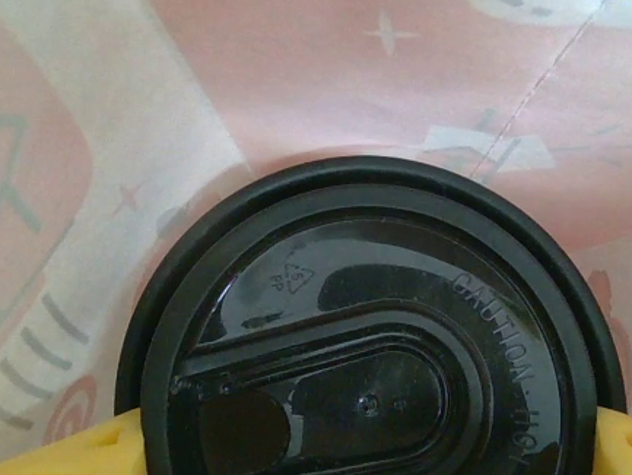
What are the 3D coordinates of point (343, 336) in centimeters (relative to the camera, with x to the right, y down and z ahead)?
(0.4, 1.5, 8.9)

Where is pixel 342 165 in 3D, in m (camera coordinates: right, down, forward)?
(0.005, -0.012, 0.097)

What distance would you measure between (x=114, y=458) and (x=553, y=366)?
6.5cm

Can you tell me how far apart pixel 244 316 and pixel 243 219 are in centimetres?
1.6

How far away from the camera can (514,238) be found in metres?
0.09

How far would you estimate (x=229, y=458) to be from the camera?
0.09m

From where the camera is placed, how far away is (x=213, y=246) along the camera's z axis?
0.303ft

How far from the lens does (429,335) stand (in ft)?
0.29

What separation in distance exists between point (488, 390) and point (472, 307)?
1.3 centimetres

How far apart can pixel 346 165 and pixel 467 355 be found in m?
0.04

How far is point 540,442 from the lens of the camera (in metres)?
0.08

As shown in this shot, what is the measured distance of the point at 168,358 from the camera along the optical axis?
0.288 feet

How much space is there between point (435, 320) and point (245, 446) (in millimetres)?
35

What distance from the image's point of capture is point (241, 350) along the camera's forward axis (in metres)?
0.09

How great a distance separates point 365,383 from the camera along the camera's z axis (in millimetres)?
89

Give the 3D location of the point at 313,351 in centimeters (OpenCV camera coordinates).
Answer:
(0.0, 1.8, 8.9)

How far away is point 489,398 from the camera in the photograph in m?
0.09
